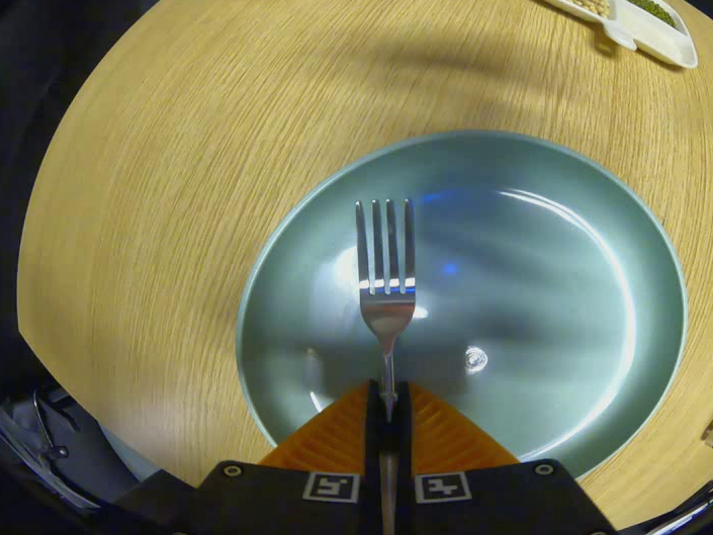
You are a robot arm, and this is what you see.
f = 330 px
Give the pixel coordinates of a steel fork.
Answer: (386, 274)
